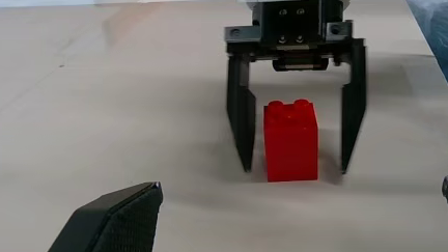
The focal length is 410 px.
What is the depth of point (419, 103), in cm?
33.6
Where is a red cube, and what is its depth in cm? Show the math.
Pixel: (290, 140)
Endpoints: (290, 104), (290, 180)
Size in pixels = 180 - 104 = 76 px
Physical size ~ 4.7 cm
Distance from the camera = focal length * physical size / size in pixels = 410 * 4.7 / 76 = 25.4 cm
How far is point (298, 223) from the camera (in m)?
0.230
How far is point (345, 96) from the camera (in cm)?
24.3
